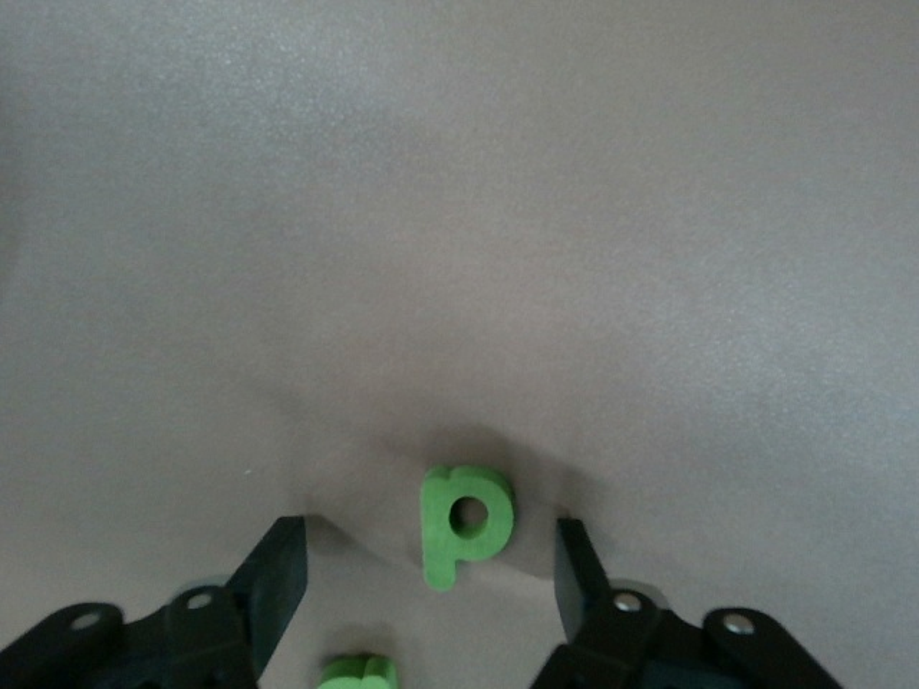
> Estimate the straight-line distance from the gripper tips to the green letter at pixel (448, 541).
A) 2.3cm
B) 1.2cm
A
